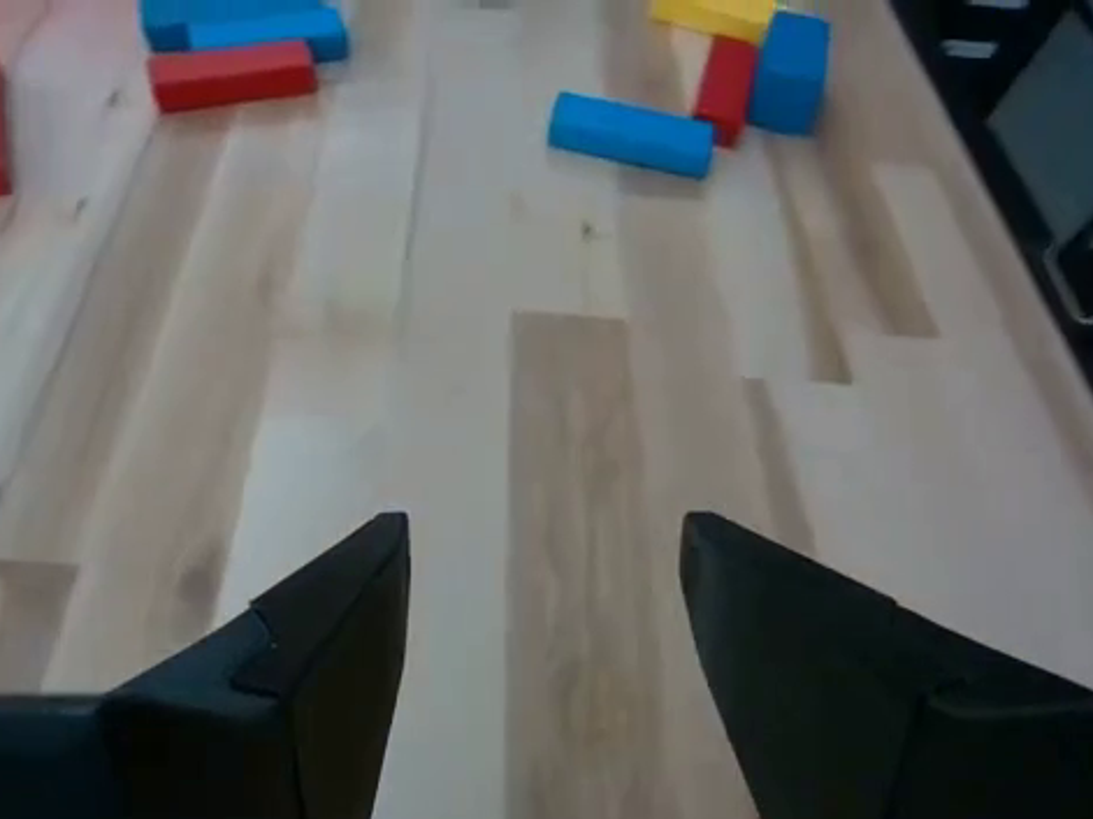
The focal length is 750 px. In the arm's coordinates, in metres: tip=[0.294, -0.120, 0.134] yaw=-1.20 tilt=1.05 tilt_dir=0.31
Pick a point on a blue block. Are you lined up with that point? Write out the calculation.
Blue block: pixel (634, 135)
Going straight down, the gripper lands at: (467, 780)
Gap right in the image ≈ 0.072 m
Gap up in the image ≈ 0.262 m
Image right, in the arm's axes = (cos(yaw), sin(yaw)) = (cos(-1.20), sin(-1.20)) = (0.362, -0.932)
Image up, in the arm's axes = (-sin(yaw), cos(yaw)) = (0.932, 0.362)
Move = gap right × image right + gap up × image up = 0.072 × (0.362, -0.932) + 0.262 × (0.932, 0.362) = (0.270, 0.028) m
New position = tip + move = (0.294, -0.120) + (0.270, 0.028) = (0.564, -0.092) m
Distance to move = √(0.270² + 0.028²) = 0.271 m
Lined up (within 0.02 m)? 0.271 ≥ 0.02, so no
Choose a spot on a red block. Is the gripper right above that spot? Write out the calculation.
Red block: pixel (200, 80)
Going straight down, the gripper lands at: (467, 780)
Gap right in the image ≈ -0.128 m
Gap up in the image ≈ 0.287 m
Image right, in the arm's axes = (cos(yaw), sin(yaw)) = (cos(-1.20), sin(-1.20)) = (0.362, -0.932)
Image up, in the arm's axes = (-sin(yaw), cos(yaw)) = (0.932, 0.362)
Move = gap right × image right + gap up × image up = -0.128 × (0.362, -0.932) + 0.287 × (0.932, 0.362) = (0.221, 0.223) m
New position = tip + move = (0.294, -0.120) + (0.221, 0.223) = (0.515, 0.103) m
Distance to move = √(0.221² + 0.223²) = 0.314 m
Lined up (within 0.02 m)? 0.314 ≥ 0.02, so no
